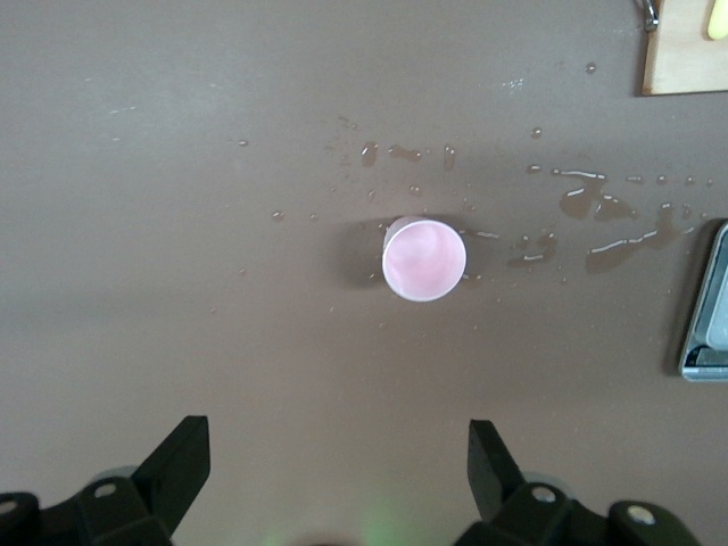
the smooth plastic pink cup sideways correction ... right 0.066 m
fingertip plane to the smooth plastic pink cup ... 0.284 m
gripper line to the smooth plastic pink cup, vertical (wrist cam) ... up 0.057 m
